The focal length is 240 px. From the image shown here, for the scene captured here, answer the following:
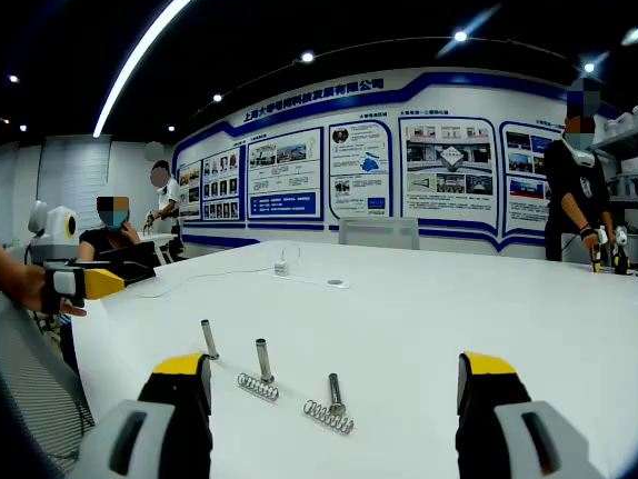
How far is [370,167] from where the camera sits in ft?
7.308

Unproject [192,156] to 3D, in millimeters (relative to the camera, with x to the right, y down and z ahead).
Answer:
(-2346, -1542, 3674)

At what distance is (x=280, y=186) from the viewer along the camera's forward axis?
2.777 m

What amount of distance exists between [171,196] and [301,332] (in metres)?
2.867

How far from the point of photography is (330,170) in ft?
8.013

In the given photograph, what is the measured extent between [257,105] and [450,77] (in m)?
2.494

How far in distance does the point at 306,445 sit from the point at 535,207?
2.458 m

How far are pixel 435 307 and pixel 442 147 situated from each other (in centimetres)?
198.6

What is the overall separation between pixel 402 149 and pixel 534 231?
1.540m

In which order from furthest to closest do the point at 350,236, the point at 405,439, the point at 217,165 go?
the point at 217,165, the point at 350,236, the point at 405,439

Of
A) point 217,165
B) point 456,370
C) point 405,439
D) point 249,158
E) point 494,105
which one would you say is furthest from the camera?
point 217,165

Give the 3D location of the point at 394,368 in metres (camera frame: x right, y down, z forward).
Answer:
(0.092, 0.162, 0.250)

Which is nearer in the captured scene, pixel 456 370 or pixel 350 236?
pixel 456 370

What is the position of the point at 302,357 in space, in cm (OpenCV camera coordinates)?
(-2.4, 15.9, 28.8)

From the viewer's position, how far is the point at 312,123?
246.8cm

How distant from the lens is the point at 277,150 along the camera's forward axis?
8.987 ft

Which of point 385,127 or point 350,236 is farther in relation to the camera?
point 385,127

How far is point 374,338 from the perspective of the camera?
32.9cm

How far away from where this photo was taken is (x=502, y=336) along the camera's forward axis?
10.52 inches

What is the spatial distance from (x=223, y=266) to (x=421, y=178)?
1903 mm

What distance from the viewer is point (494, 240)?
1.735 meters

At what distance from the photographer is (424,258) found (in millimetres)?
869

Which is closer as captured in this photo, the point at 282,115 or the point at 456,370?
the point at 456,370
